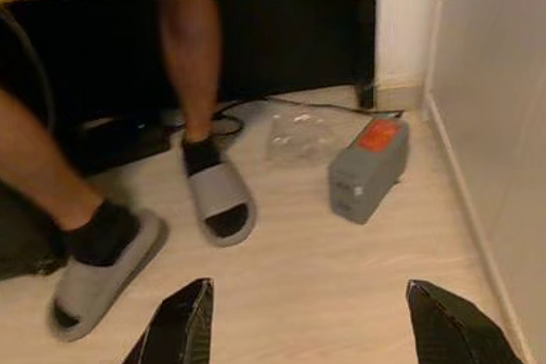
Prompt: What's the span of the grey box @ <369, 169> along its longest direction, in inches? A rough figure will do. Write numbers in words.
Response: Eight inches

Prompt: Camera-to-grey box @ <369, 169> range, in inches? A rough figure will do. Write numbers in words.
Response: Thirty-six inches

